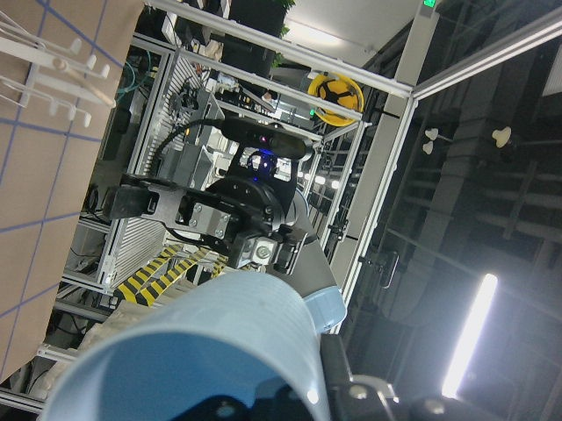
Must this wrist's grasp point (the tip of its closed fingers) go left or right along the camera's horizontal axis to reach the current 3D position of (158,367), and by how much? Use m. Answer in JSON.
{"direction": "left", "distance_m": 0.063}

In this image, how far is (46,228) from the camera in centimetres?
112.0

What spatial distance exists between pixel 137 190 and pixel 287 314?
0.204 metres

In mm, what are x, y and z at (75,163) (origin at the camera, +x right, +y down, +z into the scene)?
(-597, -139, 1167)

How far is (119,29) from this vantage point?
117.2 cm

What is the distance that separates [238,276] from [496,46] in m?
0.953

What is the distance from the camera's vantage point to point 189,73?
7.240ft

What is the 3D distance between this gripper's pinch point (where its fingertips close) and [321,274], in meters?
0.323

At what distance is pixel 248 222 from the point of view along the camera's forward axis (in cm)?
32.5

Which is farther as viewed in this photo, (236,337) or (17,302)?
(17,302)

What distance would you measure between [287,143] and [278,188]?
0.046 metres

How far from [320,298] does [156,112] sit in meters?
1.678

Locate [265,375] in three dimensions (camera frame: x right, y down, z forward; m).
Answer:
(-0.008, 0.073, 0.182)

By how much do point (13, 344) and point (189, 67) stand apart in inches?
61.10

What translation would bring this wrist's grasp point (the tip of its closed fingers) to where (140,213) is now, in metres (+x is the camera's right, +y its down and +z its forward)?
(-0.123, -0.056, 0.155)

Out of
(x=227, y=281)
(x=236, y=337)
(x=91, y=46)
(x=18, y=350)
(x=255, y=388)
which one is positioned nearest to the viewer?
(x=236, y=337)

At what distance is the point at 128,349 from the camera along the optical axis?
0.504 ft

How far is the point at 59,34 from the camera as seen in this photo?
880 mm

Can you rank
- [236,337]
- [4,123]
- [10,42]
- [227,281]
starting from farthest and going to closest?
[4,123] → [10,42] → [227,281] → [236,337]

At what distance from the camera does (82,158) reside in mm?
1202

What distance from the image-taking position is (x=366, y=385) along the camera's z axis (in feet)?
0.382

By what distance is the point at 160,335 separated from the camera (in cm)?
16.5

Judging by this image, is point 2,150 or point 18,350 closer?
point 2,150

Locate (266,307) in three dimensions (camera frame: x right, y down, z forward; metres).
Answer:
(-0.006, 0.031, 0.132)

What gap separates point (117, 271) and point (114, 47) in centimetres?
122.5

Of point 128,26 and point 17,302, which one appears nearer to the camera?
point 17,302

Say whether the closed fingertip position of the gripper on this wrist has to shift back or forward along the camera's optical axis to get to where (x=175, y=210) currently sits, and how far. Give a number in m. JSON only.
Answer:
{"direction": "forward", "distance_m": 0.168}
